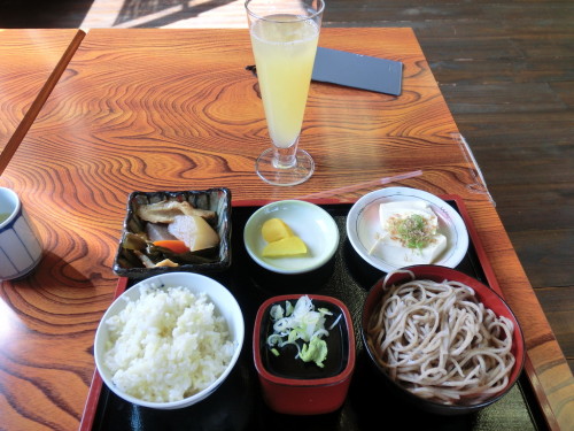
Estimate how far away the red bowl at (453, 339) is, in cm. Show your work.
Endpoints: (363, 339), (524, 340)
Physical size ≈ 14.5 cm
Size in the image = sqrt((524 - 363)^2 + (340 - 339)^2) = 161 px
Focal length ≈ 460 px
Depth = focal length * physical size / size in the image = 460 * 14.5 / 161 = 41.4 cm
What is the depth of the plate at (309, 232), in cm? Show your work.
Endpoints: (243, 236), (339, 236)
Physical size ≈ 10.8 cm
Size in the image = 339 - 243 = 96 px
Depth = focal length * physical size / size in the image = 460 * 10.8 / 96 = 51.8 cm
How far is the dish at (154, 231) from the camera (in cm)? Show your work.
Endpoints: (120, 236), (231, 235)
Physical size ≈ 12.2 cm
Size in the image = sqrt((231 - 120)^2 + (236 - 235)^2) = 111 px
Depth = focal length * physical size / size in the image = 460 * 12.2 / 111 = 50.6 cm
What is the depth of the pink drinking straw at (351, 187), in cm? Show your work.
Endpoints: (298, 199), (422, 172)
Physical size ≈ 15.8 cm
Size in the image = sqrt((422 - 298)^2 + (199 - 172)^2) = 127 px
Depth = focal length * physical size / size in the image = 460 * 15.8 / 127 = 57.2 cm
